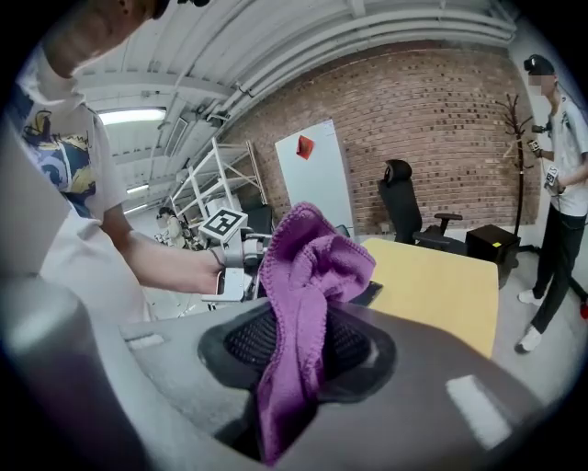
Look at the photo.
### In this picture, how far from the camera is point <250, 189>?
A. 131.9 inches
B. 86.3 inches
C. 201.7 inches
B. 86.3 inches

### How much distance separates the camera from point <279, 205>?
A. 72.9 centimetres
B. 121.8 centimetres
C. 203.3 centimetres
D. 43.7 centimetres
C. 203.3 centimetres

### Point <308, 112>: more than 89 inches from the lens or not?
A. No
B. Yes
A. No

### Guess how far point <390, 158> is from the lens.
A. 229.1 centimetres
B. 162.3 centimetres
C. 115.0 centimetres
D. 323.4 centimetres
C. 115.0 centimetres

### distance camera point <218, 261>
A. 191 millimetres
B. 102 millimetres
A. 191 millimetres

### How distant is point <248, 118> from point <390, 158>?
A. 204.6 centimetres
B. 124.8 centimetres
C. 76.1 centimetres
A. 204.6 centimetres

